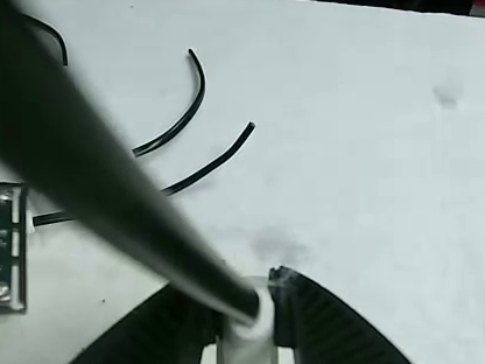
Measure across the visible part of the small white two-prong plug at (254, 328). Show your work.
Actual size ≈ 1.1 cm
Opposite edges: (224, 330), (273, 328)
Apparent size = √((273 - 224)² + (330 - 328)²) = 49 px
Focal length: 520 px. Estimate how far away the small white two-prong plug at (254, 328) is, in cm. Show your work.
Distance from the camera = focal length × actual size / apparent size = 520 × 1.1 / 49 = 11.7 cm
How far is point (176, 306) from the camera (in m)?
0.112
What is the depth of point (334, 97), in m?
0.356
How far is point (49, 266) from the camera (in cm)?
25.3
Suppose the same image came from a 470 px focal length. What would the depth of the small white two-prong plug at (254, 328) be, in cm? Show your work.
Distance from the camera = focal length × actual size / apparent size = 470 × 1.1 / 49 = 10.6 cm
